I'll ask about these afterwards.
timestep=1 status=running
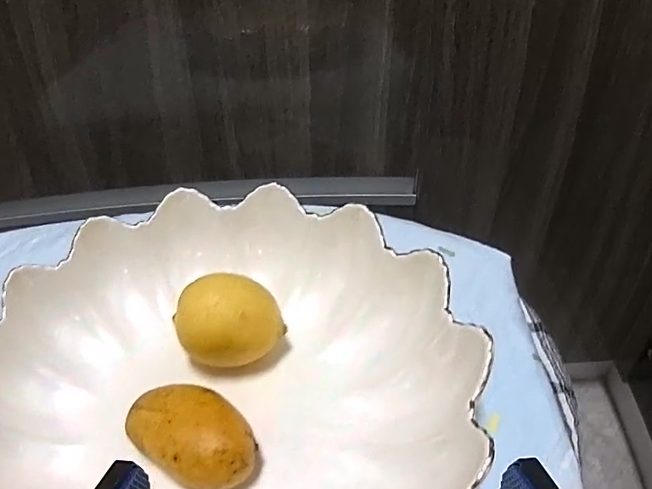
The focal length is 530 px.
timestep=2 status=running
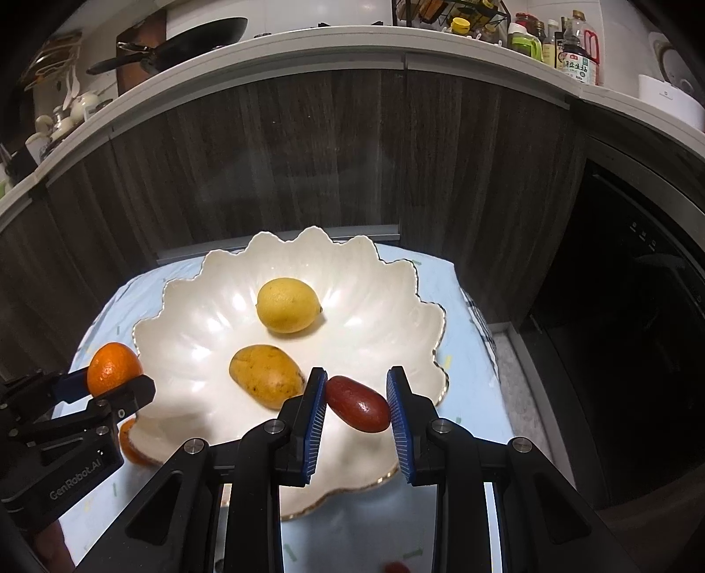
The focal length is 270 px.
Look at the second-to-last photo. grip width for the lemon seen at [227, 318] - 6.0 centimetres
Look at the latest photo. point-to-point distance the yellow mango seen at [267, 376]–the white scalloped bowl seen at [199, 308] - 13.5 centimetres
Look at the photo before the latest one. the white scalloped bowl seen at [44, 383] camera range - 28.8 centimetres
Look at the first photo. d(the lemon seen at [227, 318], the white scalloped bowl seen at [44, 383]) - 12.6 centimetres
